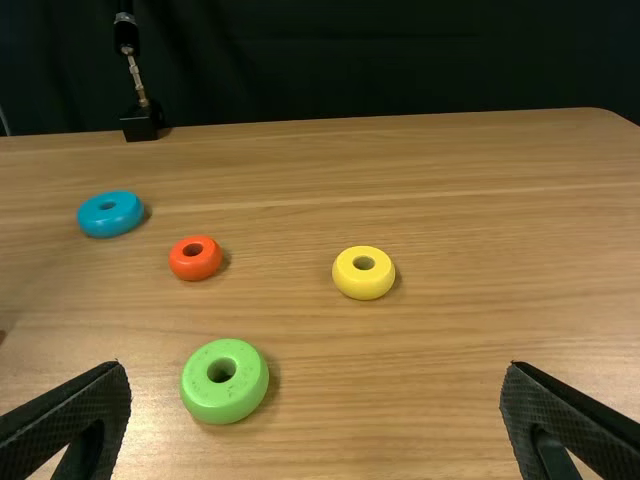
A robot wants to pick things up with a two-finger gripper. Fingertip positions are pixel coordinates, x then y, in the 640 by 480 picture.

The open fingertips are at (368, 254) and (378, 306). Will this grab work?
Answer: Yes

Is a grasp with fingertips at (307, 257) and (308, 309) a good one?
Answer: No

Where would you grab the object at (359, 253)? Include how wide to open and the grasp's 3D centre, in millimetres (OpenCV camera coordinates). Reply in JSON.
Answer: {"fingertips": [[319, 276], [406, 281]], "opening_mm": 69, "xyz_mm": [39, 30, 311]}

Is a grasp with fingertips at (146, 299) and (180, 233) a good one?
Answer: No

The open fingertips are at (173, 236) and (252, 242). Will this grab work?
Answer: No

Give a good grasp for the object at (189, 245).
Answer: [[159, 275], [234, 253]]

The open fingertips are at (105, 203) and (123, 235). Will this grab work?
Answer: Yes

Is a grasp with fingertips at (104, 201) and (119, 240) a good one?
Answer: Yes

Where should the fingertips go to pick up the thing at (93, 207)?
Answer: [[70, 233], [153, 205]]

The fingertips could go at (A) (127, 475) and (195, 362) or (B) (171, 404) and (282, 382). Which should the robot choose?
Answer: B

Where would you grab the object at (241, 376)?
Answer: [[167, 413], [283, 364]]

